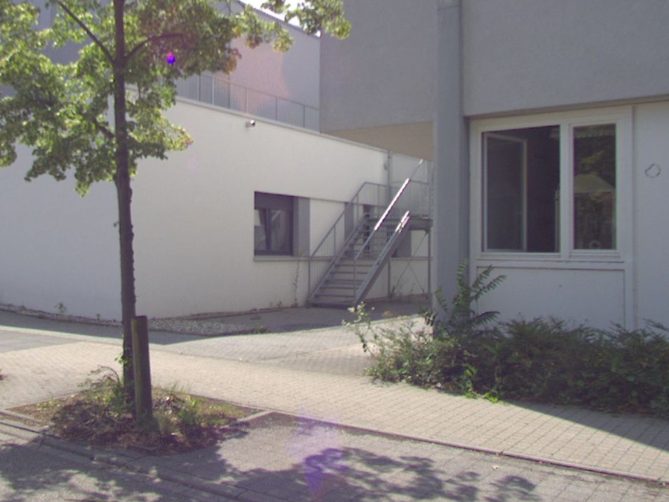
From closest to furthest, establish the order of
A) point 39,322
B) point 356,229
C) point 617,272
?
point 617,272 → point 39,322 → point 356,229

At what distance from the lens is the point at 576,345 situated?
807 centimetres

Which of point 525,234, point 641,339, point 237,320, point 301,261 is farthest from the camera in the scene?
point 301,261

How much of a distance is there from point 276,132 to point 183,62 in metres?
12.2

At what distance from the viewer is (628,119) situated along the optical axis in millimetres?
9346

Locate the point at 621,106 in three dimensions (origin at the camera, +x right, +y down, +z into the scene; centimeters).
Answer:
(327, -164, 937)

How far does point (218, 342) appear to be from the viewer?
1140 centimetres

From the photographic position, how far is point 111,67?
726cm

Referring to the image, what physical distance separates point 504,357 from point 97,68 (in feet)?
16.5

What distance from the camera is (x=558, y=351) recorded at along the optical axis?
8.01 m

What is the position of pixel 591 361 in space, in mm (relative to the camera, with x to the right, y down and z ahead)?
(2413, 1024, 7783)

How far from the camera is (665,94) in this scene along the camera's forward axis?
362 inches

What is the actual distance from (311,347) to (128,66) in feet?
20.0

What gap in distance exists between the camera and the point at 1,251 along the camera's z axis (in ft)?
50.1

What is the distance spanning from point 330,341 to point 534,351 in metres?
4.81

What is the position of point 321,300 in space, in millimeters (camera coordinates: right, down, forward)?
(-388, 1253, 19661)

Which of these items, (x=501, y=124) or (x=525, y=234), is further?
(x=525, y=234)

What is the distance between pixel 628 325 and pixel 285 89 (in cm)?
1601

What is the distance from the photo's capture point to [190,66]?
5.85 metres

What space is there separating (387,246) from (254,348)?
9.65 m

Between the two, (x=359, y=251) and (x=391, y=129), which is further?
(x=359, y=251)

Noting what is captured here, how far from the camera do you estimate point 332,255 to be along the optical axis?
20.3 meters

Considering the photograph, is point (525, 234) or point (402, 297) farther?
point (402, 297)
